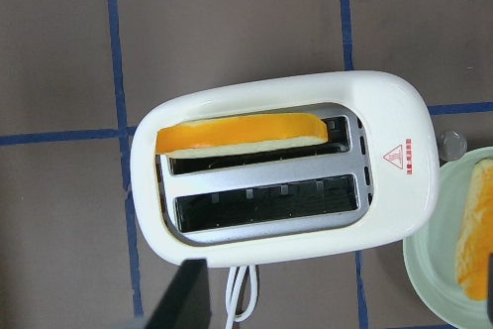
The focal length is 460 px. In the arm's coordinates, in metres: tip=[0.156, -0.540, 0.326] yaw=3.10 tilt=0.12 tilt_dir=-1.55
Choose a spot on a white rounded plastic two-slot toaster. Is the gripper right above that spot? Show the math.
White rounded plastic two-slot toaster: pixel (358, 190)
Spot straight below the gripper: (330, 180)
Error right in the picture ≈ 0.019 m
Error up in the picture ≈ -0.007 m
Picture right, in the arm's axes = (cos(yaw), sin(yaw)) = (cos(3.10), sin(3.10)) = (-0.999, 0.042)
Picture up, in the arm's axes = (-sin(yaw), cos(yaw)) = (-0.042, -0.999)
Move = error right · picture right + error up · picture up = 0.019 · (-0.999, 0.042) + (-0.007) · (-0.042, -0.999) = (-0.019, 0.008) m
Goal = tip + move = (0.156, -0.540) + (-0.019, 0.008) = (0.137, -0.532) m
Distance to move = √((-0.019)² + 0.008²) = 0.021 m
Lined up (within 0.02 m)? 0.021 ≥ 0.02, so no
